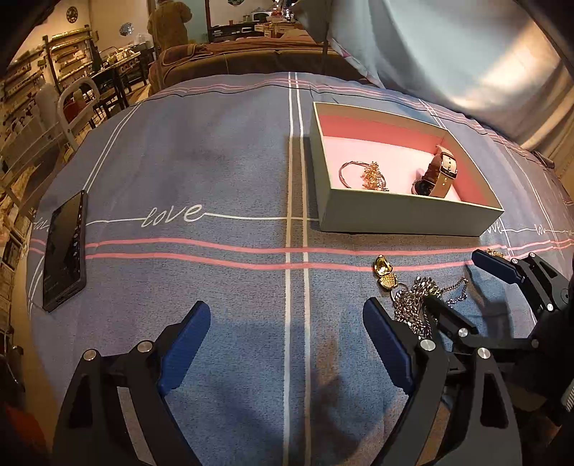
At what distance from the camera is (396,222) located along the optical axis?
16.5 cm

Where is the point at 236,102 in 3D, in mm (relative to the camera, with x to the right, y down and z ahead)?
(-82, -223, 296)

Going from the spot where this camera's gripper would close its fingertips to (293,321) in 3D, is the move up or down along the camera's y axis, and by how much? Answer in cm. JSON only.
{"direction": "down", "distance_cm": 1.9}

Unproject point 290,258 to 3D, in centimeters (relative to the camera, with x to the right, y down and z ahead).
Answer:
(0.2, 1.3, 16.6)

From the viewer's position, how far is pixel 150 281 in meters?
0.14

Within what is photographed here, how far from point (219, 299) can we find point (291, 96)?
32.8cm

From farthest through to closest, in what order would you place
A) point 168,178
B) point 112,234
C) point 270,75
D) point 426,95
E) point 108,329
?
point 426,95 > point 270,75 > point 168,178 > point 112,234 > point 108,329

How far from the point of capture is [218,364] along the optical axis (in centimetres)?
12.1

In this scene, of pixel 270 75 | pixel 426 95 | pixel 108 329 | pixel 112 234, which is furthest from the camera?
pixel 426 95

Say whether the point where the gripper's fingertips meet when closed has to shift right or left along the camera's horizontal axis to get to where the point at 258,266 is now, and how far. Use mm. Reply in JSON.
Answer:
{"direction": "left", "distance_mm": 21}

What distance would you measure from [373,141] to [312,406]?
29.3 cm

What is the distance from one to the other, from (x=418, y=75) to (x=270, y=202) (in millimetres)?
534

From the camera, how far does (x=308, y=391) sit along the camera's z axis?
0.11 metres

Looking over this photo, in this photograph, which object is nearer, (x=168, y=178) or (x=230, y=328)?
(x=230, y=328)

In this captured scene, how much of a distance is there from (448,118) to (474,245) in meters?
0.36

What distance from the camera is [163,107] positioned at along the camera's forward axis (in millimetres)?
286

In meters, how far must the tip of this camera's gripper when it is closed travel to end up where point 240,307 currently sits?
0.04

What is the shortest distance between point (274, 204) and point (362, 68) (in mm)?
511

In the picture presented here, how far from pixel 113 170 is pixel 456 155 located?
18.31 inches

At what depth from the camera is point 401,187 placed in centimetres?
21.3

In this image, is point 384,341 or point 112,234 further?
point 112,234

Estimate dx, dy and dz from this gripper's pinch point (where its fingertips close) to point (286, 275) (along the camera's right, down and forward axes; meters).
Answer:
(-0.001, -0.010, 0.029)

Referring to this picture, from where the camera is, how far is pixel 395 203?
0.15 meters

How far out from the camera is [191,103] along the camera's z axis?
0.29 metres

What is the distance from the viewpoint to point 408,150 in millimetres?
253

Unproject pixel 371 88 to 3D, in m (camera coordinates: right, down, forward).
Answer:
(0.178, -0.325, 0.358)
